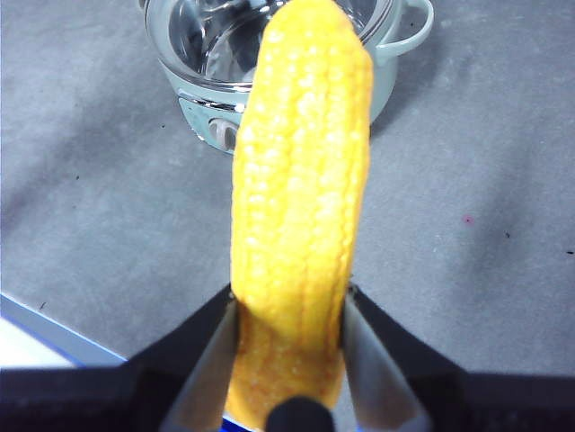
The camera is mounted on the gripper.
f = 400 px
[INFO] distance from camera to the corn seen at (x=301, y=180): 10.7 cm
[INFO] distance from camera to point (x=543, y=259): 36.9 cm
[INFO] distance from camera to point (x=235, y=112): 36.0 cm
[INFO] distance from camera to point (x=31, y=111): 56.6 cm
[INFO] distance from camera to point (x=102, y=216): 47.3 cm
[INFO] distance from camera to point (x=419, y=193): 41.7 cm
